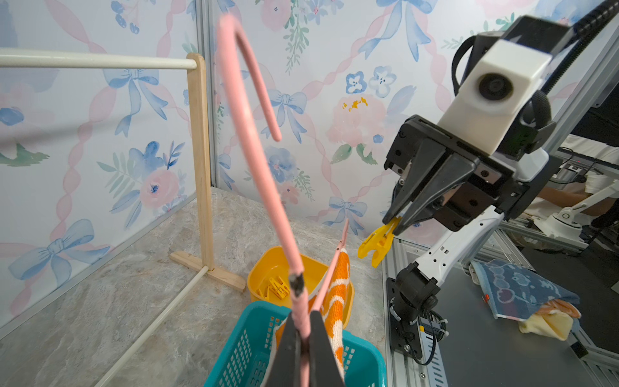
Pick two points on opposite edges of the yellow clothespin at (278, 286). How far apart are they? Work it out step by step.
True span ≈ 5.9 cm
Edges: (271, 277), (286, 296)
Apparent span = √((286 − 271)² + (296 − 277)²) = 24 px
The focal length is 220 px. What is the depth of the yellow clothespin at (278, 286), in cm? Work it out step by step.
Distance = focal length × true span / apparent span = 220 × 5.9 / 24 = 54.1 cm
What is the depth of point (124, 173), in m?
0.564
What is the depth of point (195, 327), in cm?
45.6
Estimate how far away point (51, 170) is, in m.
0.423
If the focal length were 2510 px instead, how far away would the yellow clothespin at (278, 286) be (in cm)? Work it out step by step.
Distance = focal length × true span / apparent span = 2510 × 5.9 / 24 = 617.0 cm
